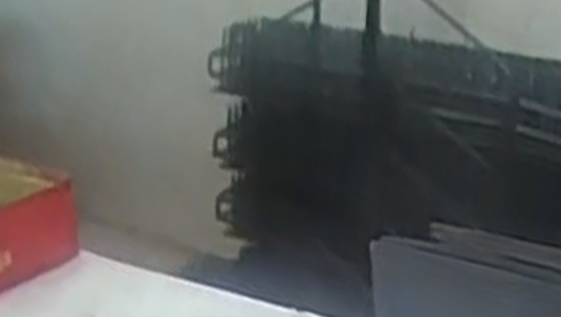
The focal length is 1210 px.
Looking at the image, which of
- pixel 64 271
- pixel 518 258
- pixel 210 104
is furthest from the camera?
pixel 210 104

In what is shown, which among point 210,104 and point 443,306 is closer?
point 443,306

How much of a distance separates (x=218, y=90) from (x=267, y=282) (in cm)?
31.2

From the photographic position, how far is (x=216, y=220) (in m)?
1.899

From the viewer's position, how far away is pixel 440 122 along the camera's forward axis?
1668mm

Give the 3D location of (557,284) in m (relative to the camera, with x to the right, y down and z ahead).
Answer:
(0.150, 0.068, 0.671)

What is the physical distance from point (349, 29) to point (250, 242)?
37.6 centimetres

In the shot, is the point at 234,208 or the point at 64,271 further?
the point at 234,208

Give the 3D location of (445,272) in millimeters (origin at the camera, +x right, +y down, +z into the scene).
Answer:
(93, 65, 698)

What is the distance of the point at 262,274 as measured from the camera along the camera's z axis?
1882 millimetres

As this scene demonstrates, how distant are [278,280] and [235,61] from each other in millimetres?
345

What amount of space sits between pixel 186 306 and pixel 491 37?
4.066 feet

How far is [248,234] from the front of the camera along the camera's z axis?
1.870 metres

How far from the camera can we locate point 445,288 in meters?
0.701

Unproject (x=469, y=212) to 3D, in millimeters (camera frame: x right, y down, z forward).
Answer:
(257, 73, 1678)

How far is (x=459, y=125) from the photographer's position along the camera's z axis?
165.6 cm

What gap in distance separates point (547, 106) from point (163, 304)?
0.916 m

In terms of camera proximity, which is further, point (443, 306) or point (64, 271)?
point (64, 271)

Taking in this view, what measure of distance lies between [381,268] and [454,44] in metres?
0.992

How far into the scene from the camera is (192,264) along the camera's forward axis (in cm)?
201.4

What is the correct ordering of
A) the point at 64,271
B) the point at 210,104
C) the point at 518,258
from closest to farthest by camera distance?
the point at 518,258 → the point at 64,271 → the point at 210,104

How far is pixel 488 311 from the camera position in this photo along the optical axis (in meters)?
0.694

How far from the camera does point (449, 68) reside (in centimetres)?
167.3
